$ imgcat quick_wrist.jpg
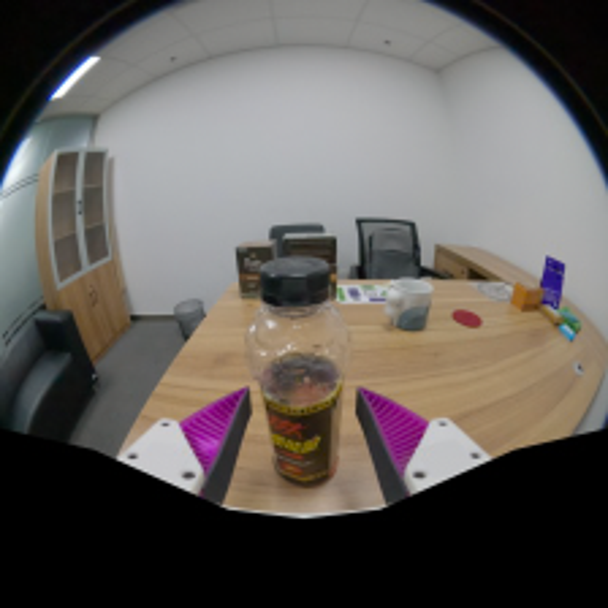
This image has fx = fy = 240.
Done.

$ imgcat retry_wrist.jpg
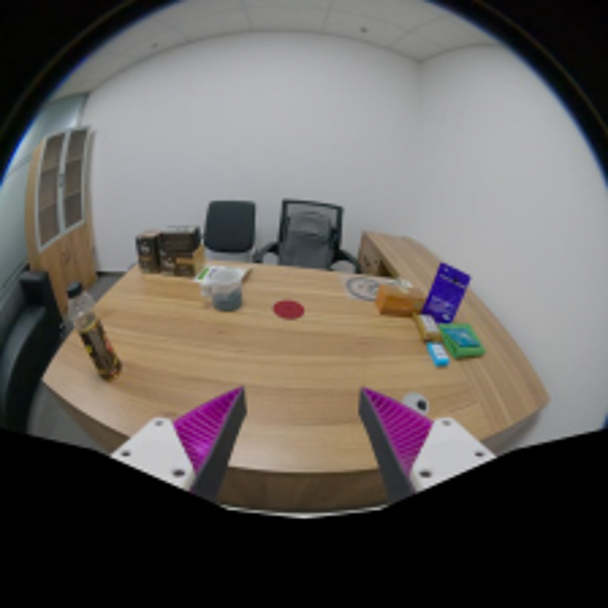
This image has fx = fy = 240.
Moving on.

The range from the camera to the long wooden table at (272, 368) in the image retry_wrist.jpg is 0.50 m.
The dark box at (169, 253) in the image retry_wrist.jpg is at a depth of 0.72 m.
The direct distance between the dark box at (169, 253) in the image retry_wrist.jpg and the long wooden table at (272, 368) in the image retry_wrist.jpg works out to 0.55 m.
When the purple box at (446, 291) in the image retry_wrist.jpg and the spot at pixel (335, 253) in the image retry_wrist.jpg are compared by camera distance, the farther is the spot at pixel (335, 253) in the image retry_wrist.jpg.
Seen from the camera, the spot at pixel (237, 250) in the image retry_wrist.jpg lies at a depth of 1.68 m.
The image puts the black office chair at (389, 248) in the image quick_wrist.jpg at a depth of 1.32 m.
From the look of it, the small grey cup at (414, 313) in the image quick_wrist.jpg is 0.46 m from the camera.
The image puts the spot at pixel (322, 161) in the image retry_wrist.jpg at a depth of 1.67 m.
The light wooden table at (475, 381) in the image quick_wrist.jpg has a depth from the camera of 0.31 m.
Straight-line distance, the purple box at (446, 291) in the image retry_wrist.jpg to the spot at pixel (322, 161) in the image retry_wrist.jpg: 1.51 m.
